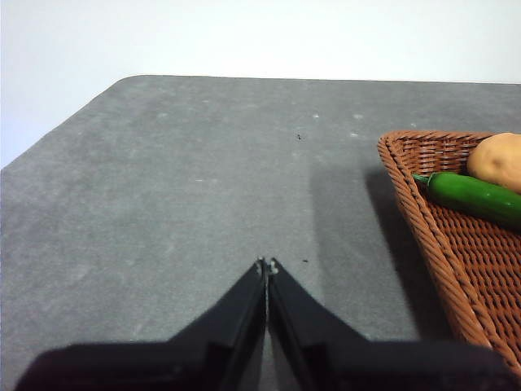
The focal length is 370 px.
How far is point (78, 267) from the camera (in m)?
0.29
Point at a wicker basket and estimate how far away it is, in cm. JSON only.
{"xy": [473, 256], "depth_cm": 28.5}
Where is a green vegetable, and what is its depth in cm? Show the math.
Pixel: (464, 193)
Endpoints: (463, 212), (475, 178)
Apparent span = sqrt((475 - 463)^2 + (212 - 178)^2) = 36 px
Actual span ≈ 3.1 cm
Distance = focal length * actual span / apparent span = 370 * 3.1 / 36 = 31.9 cm
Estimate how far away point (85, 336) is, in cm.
24.1
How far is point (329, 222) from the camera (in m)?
0.35
